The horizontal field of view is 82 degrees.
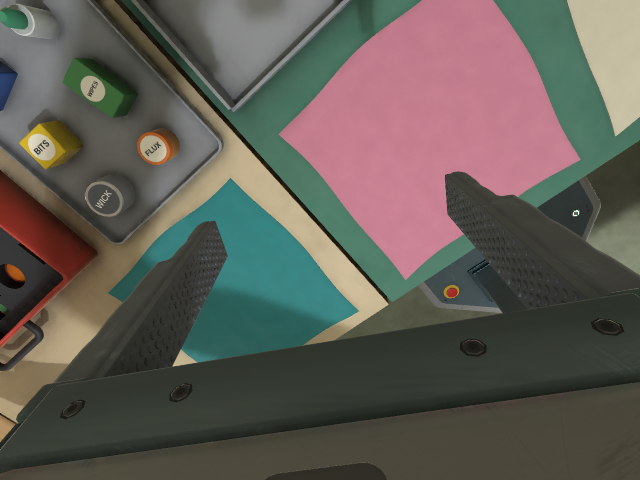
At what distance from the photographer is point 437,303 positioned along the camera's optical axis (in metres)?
1.155

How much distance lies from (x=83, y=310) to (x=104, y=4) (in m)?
0.393

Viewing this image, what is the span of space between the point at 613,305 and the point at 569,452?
0.120 ft

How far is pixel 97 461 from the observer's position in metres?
0.064

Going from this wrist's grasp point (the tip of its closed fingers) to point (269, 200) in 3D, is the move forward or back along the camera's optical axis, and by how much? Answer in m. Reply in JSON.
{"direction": "forward", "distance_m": 0.247}

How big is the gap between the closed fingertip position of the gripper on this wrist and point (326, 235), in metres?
0.265

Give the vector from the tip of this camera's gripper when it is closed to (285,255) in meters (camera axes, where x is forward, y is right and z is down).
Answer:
(0.277, -0.052, 0.033)

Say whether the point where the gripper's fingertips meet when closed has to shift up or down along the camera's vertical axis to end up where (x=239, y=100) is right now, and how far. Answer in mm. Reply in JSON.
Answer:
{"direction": "up", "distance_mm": 140}

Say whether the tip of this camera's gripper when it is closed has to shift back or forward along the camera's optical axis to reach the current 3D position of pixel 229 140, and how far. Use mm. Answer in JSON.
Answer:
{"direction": "forward", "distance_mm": 217}

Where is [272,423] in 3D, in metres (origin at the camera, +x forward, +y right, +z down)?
(0.063, -0.008, 0.032)

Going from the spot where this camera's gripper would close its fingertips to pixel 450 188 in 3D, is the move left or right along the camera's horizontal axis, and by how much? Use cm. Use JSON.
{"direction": "right", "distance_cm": 6.2}

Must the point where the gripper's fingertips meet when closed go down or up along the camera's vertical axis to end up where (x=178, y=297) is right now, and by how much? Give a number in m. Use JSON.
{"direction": "down", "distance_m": 0.036}

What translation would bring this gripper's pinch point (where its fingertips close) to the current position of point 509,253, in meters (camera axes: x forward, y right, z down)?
(-0.076, 0.062, 0.018)

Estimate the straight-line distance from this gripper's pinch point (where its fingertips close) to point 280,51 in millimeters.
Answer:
258

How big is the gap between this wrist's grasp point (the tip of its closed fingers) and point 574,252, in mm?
123

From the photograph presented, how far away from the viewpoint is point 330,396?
0.066 meters

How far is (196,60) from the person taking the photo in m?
0.387

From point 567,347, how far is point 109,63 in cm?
46.9

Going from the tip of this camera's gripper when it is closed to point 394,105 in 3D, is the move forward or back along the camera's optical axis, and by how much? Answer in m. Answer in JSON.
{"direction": "forward", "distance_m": 0.198}

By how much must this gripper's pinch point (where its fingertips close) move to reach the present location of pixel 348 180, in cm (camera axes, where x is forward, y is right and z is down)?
(23.4, 2.8, -5.9)
